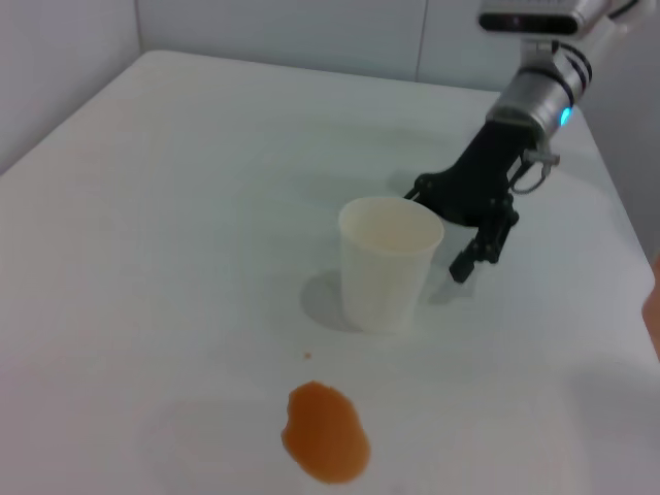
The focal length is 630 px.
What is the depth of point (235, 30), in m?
0.836
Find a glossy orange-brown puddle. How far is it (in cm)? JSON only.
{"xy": [324, 437], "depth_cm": 38.0}
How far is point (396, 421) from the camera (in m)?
0.395
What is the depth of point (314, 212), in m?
0.577
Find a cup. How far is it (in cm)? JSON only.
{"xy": [393, 236], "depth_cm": 45.0}
